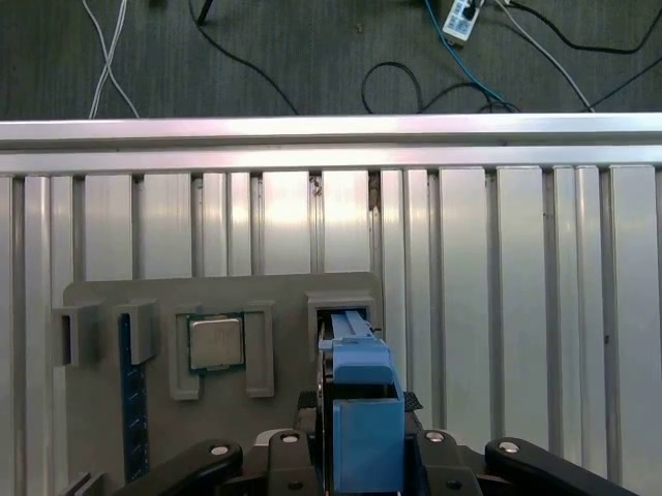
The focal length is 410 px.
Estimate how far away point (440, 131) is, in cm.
27.8
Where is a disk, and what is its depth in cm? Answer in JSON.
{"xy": [362, 399], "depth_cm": 12.2}
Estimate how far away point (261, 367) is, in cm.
25.8
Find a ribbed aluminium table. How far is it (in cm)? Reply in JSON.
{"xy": [517, 310], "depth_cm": 27.9}
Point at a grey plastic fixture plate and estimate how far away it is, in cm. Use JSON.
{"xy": [92, 414], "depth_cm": 26.3}
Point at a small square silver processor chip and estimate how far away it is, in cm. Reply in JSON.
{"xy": [216, 342], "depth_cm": 25.6}
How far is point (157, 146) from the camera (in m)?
0.277
